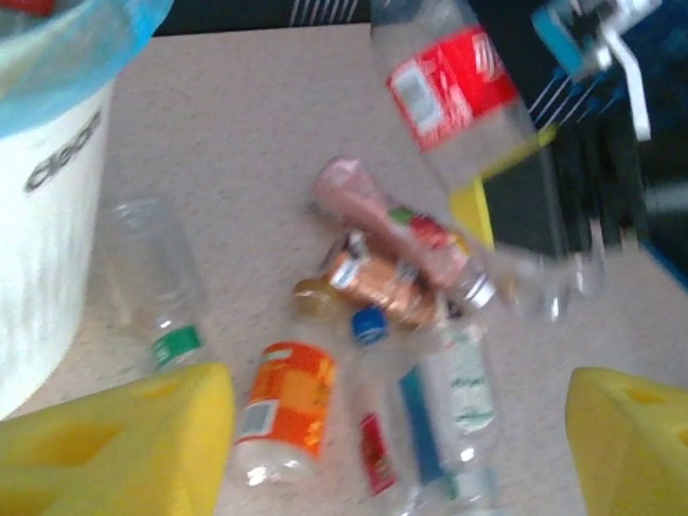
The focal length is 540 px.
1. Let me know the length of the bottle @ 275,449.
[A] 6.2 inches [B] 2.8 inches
[A] 6.2 inches
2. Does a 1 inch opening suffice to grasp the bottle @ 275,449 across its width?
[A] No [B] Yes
[A] No
